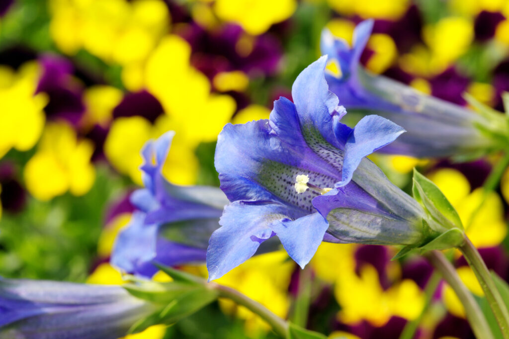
Operator: How long is the green sepal at pixel [177, 308] physically in mm? Number only.
Robot: 26
Operator: Find the depth of the ruffled petal at pixel [241, 233]. (in mm) Number only.
Robot: 200
Operator: what is distance between the ruffled petal at pixel [241, 233] and the green sepal at pixel [177, 308]
(in mm) Number only.
Robot: 53
Operator: what depth is the green sepal at pixel [177, 308] at
(in mm) Number only.
Robot: 245
Operator: Give the depth of the gentian petal at pixel [315, 100] relative to the camera. (in mm) Number only.
Robot: 204
